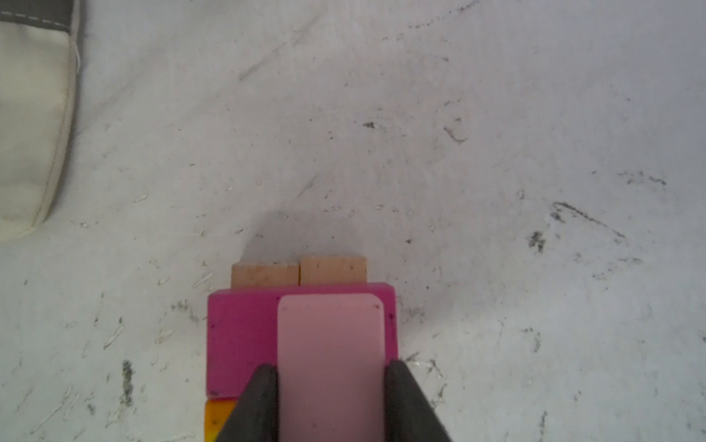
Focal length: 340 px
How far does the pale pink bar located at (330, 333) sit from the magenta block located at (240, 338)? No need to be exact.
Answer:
~3 centimetres.
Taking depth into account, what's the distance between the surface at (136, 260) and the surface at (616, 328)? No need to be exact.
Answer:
~20 centimetres.
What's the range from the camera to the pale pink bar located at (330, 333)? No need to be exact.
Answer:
~10 centimetres.
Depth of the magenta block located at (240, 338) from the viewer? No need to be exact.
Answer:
~11 centimetres.
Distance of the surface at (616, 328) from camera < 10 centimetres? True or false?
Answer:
False.
